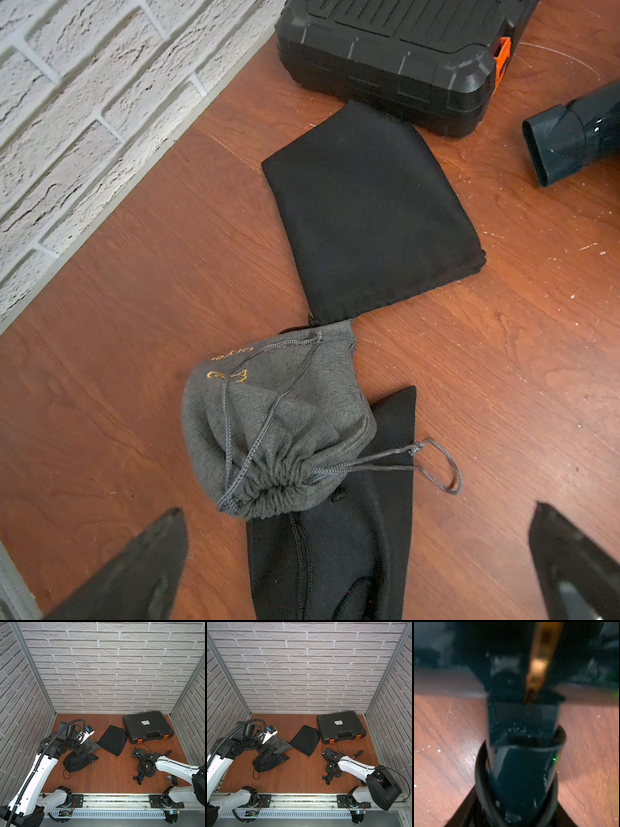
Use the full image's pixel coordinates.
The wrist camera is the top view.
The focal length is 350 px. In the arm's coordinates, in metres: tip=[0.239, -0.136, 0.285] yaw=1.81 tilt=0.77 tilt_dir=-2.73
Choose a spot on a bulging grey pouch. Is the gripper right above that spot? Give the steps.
Bulging grey pouch: pixel (275, 424)
Where the gripper would land: (405, 456)
Offset right in the picture: about -0.079 m
Offset up in the picture: about 0.025 m
Picture right, in the arm's axes = (cos(yaw), sin(yaw)) = (cos(1.81), sin(1.81)) = (-0.237, 0.972)
Picture up, in the arm's axes = (-sin(yaw), cos(yaw)) = (-0.972, -0.237)
Move = offset right * picture right + offset up * picture up = -0.079 * (-0.237, 0.972) + 0.025 * (-0.972, -0.237) = (-0.006, -0.083) m
New position = tip + move = (0.239, -0.136) + (-0.006, -0.083) = (0.233, -0.219) m
Length of the move = sqrt((-0.006)^2 + (-0.083)^2) = 0.083 m
Lined up (within 0.02 m)? 0.083 >= 0.02, so no
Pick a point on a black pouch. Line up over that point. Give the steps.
Black pouch: pixel (339, 548)
Where the gripper would land: (405, 456)
Offset right in the picture: about -0.052 m
Offset up in the picture: about -0.062 m
Picture right, in the arm's axes = (cos(yaw), sin(yaw)) = (cos(1.81), sin(1.81)) = (-0.237, 0.972)
Picture up, in the arm's axes = (-sin(yaw), cos(yaw)) = (-0.972, -0.237)
Move = offset right * picture right + offset up * picture up = -0.052 * (-0.237, 0.972) + (-0.062) * (-0.972, -0.237) = (0.073, -0.036) m
New position = tip + move = (0.239, -0.136) + (0.073, -0.036) = (0.312, -0.172) m
Length of the move = sqrt(0.073^2 + (-0.036)^2) = 0.081 m
Lined up before the move (within 0.02 m)? 0.081 >= 0.02, so no
